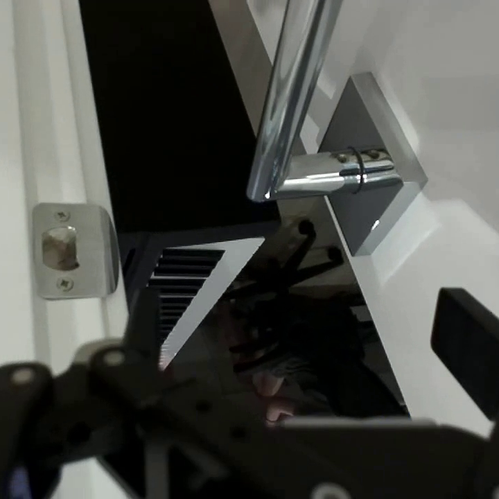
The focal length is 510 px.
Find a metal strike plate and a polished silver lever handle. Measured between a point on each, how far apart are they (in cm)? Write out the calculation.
Metal strike plate: pixel (74, 233), depth ~ 24.6 cm
Polished silver lever handle: pixel (287, 175), depth ~ 24.5 cm
Difference across the image ~ 10.6 cm
Depth difference = 24.6 - 24.5 = 0.1 cm
Distance = sqrt(difference across the image**2 + depth difference**2) = sqrt(10.6**2 + 0.1**2) = 10.6 cm
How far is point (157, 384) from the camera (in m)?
0.10
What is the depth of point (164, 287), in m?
0.78
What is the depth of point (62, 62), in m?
0.29
